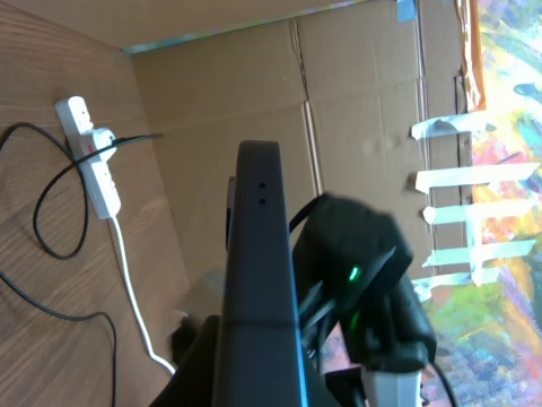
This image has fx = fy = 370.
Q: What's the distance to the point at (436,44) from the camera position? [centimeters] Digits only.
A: 99.6
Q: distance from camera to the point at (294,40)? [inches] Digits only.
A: 38.4
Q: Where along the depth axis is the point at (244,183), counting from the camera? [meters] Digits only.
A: 0.104
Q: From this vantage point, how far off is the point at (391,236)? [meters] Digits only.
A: 0.257
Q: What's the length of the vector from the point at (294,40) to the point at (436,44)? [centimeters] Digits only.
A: 37.0
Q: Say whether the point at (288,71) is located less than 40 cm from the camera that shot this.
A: No
